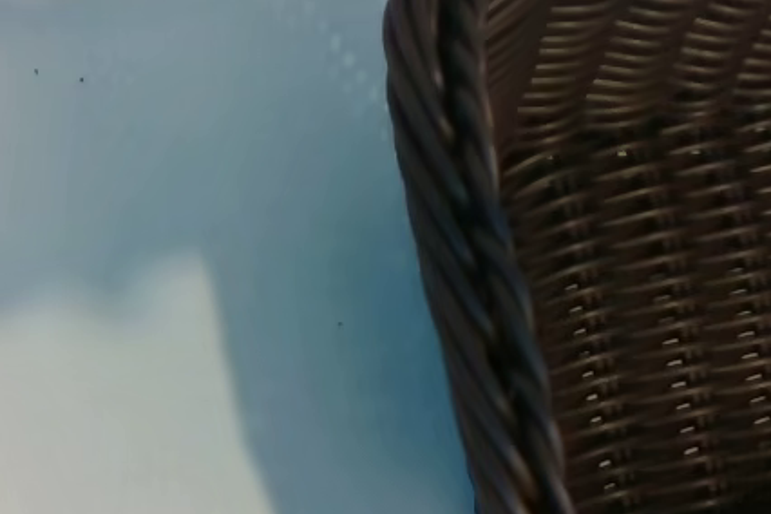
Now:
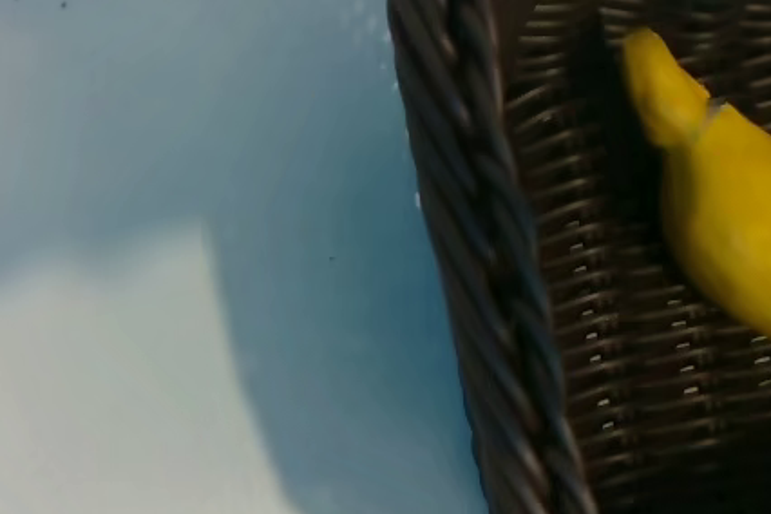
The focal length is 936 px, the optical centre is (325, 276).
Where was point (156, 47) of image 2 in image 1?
[164, 119]
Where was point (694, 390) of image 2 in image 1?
[694, 450]
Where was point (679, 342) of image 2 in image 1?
[679, 404]
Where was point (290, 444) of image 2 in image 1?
[294, 505]
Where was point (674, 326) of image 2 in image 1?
[674, 388]
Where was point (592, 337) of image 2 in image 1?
[593, 399]
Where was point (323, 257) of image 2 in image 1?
[326, 320]
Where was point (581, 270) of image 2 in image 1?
[581, 333]
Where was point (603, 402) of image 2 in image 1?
[604, 464]
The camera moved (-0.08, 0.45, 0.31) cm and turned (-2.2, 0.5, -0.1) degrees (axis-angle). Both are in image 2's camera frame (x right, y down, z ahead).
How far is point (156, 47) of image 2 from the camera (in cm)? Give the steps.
In image 1: (164, 119)
Lens distortion: small
With the camera's turn undone = (164, 119) rotated by (2.2, -0.5, 0.1) degrees = (155, 81)
Shift in y = 81 - 47 = 34 px
Pixels from centre = 81 - 276 = -195 px
Depth = (focal length · move down - pixels from centre · move ahead) / shift = (936 · 0.45 - (-195) · 0.31) / 34 = (421.2 - (-60.45)) / 34 = 481.65 / 34 = 14.2 cm
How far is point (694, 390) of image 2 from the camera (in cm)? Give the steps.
In image 1: (694, 450)
Lens distortion: small
With the camera's turn undone = (694, 450) rotated by (2.2, -0.5, 0.1) degrees = (682, 413)
Shift in y = 413 - 390 = 23 px
Pixels from centre = 413 - 276 = 137 px
Depth = (focal length · move down - pixels from centre · move ahead) / shift = (936 · 0.45 - 137 · 0.31) / 23 = (421.2 - 42.47) / 23 = 378.73 / 23 = 16.5 cm
